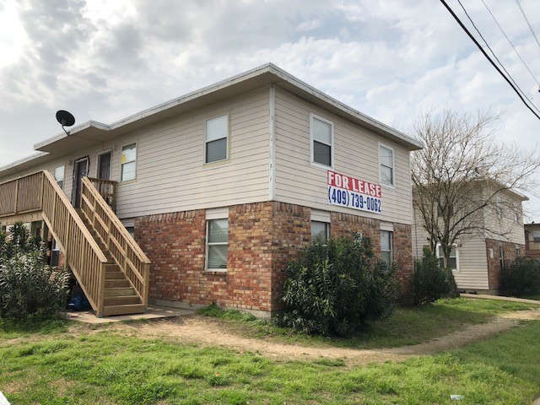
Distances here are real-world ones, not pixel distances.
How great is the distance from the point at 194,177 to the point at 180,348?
242 inches

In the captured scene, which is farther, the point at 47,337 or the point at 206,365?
the point at 47,337

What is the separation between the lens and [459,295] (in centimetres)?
1966

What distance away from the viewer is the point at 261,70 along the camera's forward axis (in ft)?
32.9

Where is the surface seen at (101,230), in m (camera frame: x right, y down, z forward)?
(-4.91, 0.83, 12.70)

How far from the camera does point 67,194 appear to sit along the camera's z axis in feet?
57.4

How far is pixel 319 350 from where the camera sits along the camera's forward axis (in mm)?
8047

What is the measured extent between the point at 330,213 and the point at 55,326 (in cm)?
722

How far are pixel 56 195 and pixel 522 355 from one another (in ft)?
39.9

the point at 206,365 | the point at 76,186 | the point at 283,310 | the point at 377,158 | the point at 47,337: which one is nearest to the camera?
the point at 206,365

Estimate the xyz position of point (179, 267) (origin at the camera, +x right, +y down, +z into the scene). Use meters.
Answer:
(-2.55, 1.84, 12.23)

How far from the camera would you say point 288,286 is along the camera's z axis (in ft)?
31.7

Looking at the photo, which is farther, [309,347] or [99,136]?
[99,136]

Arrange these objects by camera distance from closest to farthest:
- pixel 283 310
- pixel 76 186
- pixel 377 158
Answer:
pixel 283 310, pixel 377 158, pixel 76 186

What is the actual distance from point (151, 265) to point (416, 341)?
305 inches

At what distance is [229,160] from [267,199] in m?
1.83

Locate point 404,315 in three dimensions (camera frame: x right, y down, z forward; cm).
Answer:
(394, 329, 1273)

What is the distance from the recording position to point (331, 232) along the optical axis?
12008mm

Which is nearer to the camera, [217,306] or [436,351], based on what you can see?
[436,351]

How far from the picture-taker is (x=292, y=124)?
1113cm

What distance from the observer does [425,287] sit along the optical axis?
14641mm

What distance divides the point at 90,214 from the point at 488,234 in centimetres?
1916

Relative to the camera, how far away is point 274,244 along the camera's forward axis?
10.1 metres
